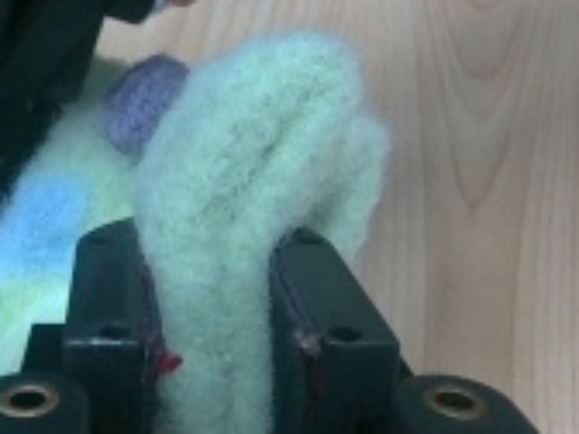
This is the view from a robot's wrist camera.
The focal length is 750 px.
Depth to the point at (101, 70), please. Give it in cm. That's 11.6 cm.
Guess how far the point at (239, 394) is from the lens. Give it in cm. Its depth is about 9.2 cm.
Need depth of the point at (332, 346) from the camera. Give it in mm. Looks like 77 mm.
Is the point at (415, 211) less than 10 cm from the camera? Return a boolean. false
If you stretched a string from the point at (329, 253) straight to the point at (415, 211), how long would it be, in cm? Around 12.6 cm, point to point.
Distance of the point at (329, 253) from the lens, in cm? Estimated at 9.9 cm.
